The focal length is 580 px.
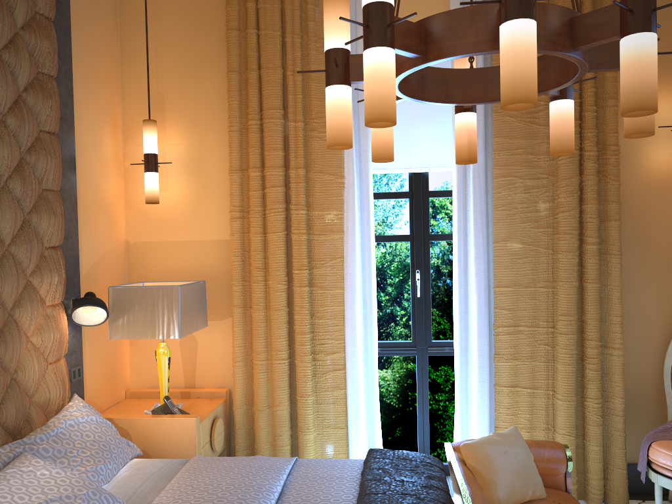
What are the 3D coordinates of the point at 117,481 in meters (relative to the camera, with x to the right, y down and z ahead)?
(-1.04, 1.03, 2.77)

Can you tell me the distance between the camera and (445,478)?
2.65 m

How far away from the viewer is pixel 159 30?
12.8 ft

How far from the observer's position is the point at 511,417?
12.0 feet

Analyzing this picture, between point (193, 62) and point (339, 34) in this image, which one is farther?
point (193, 62)

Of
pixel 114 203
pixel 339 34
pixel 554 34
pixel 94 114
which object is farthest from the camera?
pixel 114 203

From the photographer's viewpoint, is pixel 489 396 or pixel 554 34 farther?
pixel 489 396

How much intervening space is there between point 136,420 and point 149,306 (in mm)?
653

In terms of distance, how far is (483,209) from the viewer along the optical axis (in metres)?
3.61

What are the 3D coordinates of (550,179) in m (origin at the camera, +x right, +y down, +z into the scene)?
(1.32, -0.52, 3.58)

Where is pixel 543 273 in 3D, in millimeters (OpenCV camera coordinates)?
(1285, 60, 3601)

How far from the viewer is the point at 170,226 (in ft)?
12.9

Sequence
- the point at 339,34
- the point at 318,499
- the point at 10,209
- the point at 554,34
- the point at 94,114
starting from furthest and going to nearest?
1. the point at 94,114
2. the point at 10,209
3. the point at 318,499
4. the point at 339,34
5. the point at 554,34

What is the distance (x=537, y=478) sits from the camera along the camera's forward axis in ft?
9.05

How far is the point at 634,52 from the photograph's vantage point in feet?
4.89

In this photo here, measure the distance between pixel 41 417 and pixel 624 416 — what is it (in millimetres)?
3254

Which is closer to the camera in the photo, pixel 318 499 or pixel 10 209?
pixel 318 499

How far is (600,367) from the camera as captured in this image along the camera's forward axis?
3514mm

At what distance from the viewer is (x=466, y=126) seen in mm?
2327

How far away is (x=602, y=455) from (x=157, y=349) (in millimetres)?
2771

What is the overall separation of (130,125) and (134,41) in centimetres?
56

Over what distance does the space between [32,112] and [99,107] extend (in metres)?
0.84

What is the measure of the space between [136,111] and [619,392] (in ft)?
11.8
